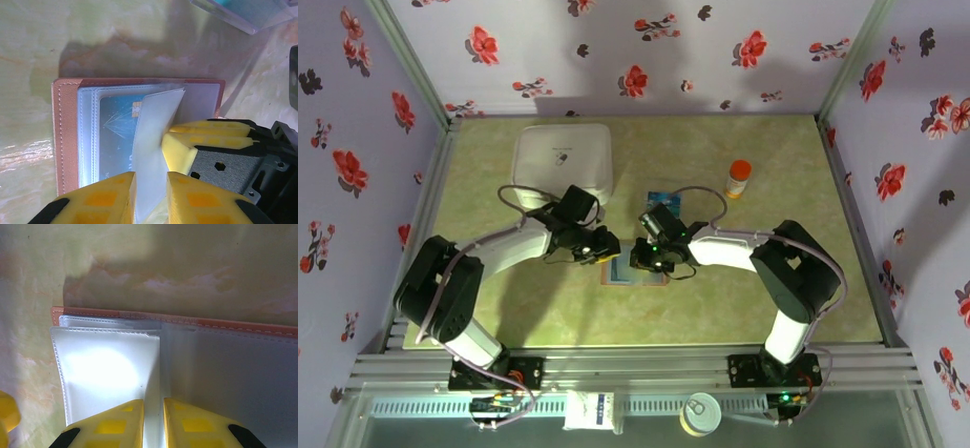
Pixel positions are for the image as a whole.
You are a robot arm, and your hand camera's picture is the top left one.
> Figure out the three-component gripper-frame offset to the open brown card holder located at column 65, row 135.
0.054 m to the left, 0.004 m up, 0.023 m forward
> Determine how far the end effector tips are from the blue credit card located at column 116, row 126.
about 0.043 m
